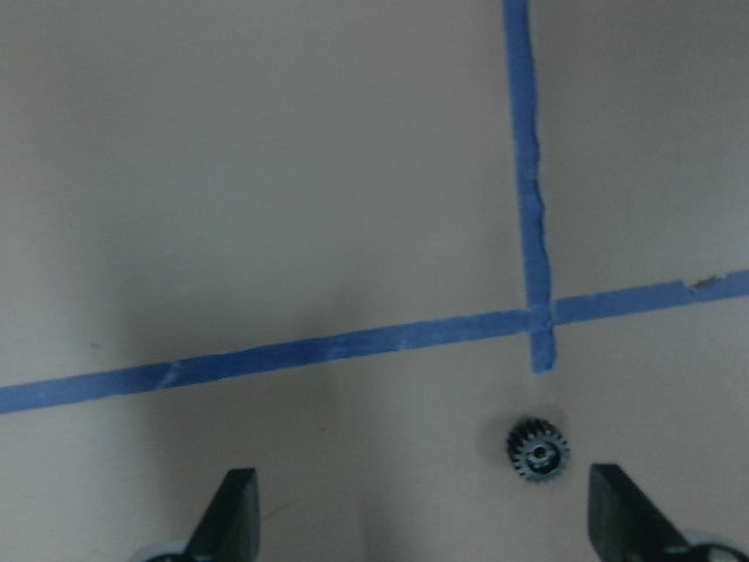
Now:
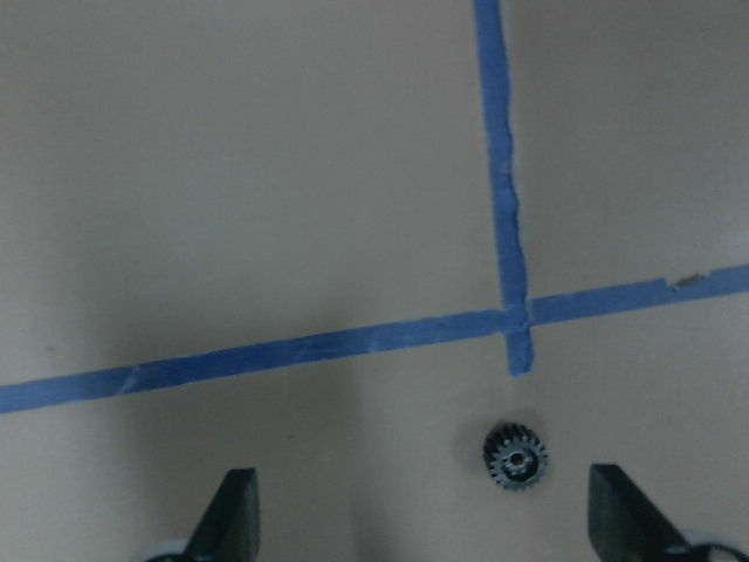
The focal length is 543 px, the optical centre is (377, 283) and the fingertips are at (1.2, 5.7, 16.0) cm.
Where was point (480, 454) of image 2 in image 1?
[504, 448]
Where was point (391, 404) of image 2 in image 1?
[419, 399]
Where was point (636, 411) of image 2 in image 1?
[654, 408]
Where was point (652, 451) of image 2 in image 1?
[669, 446]
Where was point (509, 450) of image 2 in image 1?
[533, 443]
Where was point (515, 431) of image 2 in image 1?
[538, 426]
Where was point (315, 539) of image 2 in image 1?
[343, 529]
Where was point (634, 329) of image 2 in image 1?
[653, 329]
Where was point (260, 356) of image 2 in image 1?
[295, 353]
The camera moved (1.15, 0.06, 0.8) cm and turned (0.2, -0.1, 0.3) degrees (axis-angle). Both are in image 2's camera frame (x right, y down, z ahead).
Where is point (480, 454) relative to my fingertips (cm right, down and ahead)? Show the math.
Same point in image 1: (504, 448)
Lens distortion: small
Without the rotation = (504, 448) rotated by (-0.2, 0.1, -0.3) degrees = (506, 449)
Shift in x = 506 − 480 = 26 px
Pixels from centre = 506 − 377 = 129 px
Depth = (focal length × move right − pixels from centre × move ahead) ÷ shift = (543 × 1.15 − 129 × 0.8) ÷ 26 = (624.45 − 103.2) ÷ 26 = 521.25 ÷ 26 = 20.0 cm
Right of the camera = (x − centre x) × depth ÷ focal length = (480 − 377) × 20.0 ÷ 543 = 3.8 cm
Down from the camera = (y − centre y) × depth ÷ focal length = (454 − 283) × 20.0 ÷ 543 = 6.3 cm
From the fingertips = (right, down, depth) − fingertips = (3.8, 6.3, 20.0) − (1.2, 5.7, 16.0) = (2.6, 0.6, 4.0) cm
Between the fingers? no
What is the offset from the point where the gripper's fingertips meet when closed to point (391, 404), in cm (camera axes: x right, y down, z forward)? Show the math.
Same point in image 1: (419, 399)
Lens distortion: small
Without the rotation = (419, 399) rotated by (-0.2, 0.1, -0.3) degrees = (421, 401)
Shift in x = 421 − 391 = 30 px
Pixels from centre = 421 − 377 = 44 px
Depth = (focal length × move right − pixels from centre × move ahead) ÷ shift = (543 × 1.15 − 44 × 0.8) ÷ 30 = (624.45 − 35.2) ÷ 30 = 589.25 ÷ 30 = 19.6 cm
Right of the camera = (x − centre x) × depth ÷ focal length = (391 − 377) × 19.6 ÷ 543 = 0.5 cm
Down from the camera = (y − centre y) × depth ÷ focal length = (404 − 283) × 19.6 ÷ 543 = 4.4 cm
From the fingertips = (right, down, depth) − fingertips = (0.5, 4.4, 19.6) − (1.2, 5.7, 16.0) = (-0.7, -1.3, 3.6) cm
Between the fingers? no
